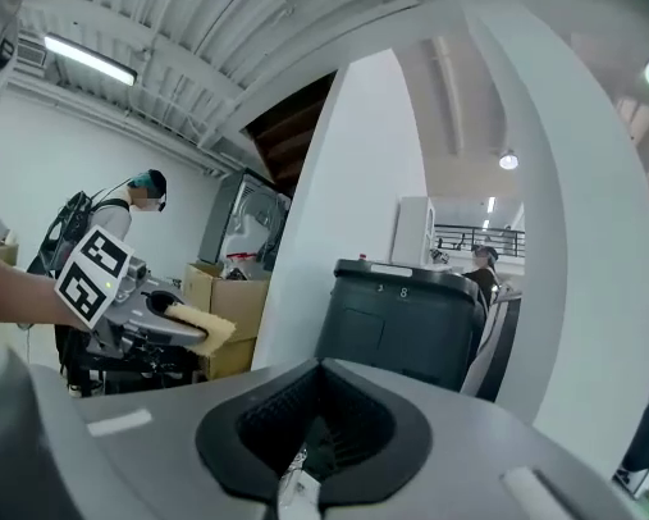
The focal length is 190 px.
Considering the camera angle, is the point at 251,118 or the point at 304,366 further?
the point at 251,118

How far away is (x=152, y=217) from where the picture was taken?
233.8 cm

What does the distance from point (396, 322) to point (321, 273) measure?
470 millimetres

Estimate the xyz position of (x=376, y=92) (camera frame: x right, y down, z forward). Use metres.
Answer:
(0.426, -1.366, 1.274)

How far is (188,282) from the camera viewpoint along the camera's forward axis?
0.879 meters

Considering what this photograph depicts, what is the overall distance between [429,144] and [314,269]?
401.5 cm

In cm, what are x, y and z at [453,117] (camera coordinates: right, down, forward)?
(221.9, -248.1, 254.1)

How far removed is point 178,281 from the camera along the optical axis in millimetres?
996

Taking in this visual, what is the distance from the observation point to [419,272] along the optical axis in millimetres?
514

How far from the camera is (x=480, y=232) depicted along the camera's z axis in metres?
4.481

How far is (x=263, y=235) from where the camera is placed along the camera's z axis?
65.98 inches

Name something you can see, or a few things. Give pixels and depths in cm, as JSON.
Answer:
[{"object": "scrubber", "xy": [215, 329], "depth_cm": 23.2}]

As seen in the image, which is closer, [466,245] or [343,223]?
[343,223]

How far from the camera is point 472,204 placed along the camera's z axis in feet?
13.886

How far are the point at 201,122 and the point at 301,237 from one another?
104.33 inches

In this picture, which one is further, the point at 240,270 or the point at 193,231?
the point at 193,231

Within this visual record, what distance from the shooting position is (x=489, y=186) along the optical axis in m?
3.654

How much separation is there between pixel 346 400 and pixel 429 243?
2.035 m
